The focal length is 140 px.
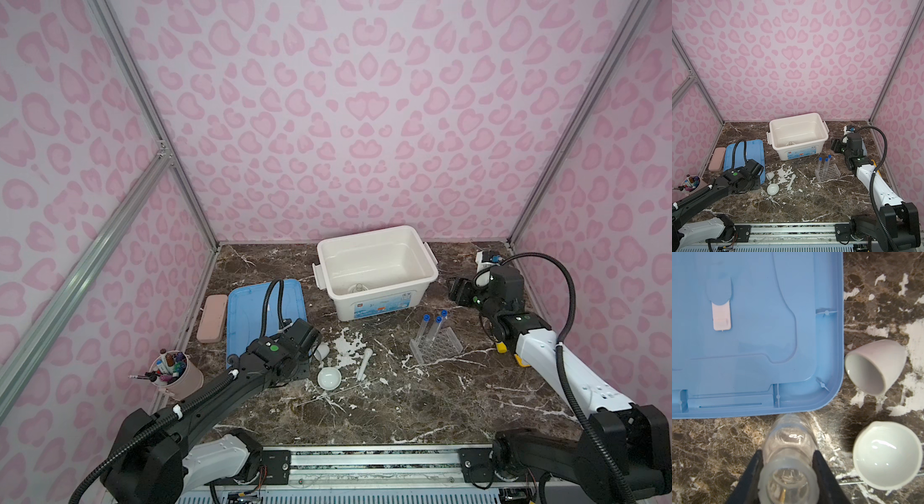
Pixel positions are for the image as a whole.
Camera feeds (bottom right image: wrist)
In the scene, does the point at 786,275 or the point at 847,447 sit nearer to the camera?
the point at 786,275

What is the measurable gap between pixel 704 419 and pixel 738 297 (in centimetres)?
13.5

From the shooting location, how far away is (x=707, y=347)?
148 millimetres

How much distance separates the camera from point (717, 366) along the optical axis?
0.491 feet

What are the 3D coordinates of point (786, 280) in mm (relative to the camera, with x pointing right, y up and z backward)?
(-12, 94, -145)

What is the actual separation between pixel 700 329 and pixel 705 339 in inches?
0.44

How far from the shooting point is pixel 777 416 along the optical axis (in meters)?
0.160

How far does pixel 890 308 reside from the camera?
0.157 m

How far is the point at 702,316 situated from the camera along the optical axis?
0.476 ft

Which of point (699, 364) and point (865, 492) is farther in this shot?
point (865, 492)

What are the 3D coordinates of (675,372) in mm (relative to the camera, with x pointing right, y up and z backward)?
(-138, 6, -148)

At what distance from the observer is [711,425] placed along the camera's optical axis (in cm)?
16.1

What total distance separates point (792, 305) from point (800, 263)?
0.129ft

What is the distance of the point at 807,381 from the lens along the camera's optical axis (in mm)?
157

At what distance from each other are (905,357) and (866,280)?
0.083m

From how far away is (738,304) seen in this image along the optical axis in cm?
14.6
